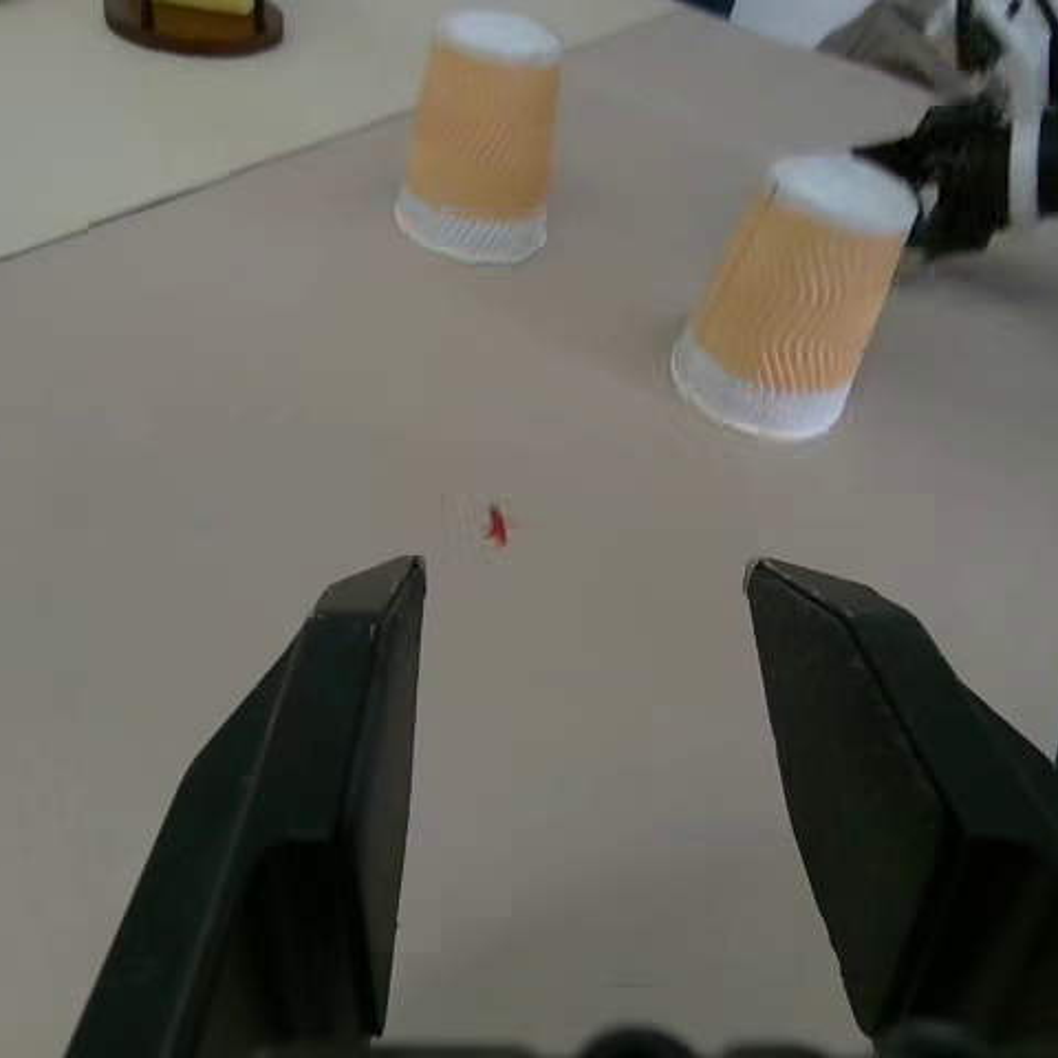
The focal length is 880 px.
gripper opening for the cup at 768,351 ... 0.058 m.
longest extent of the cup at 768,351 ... 0.103 m.
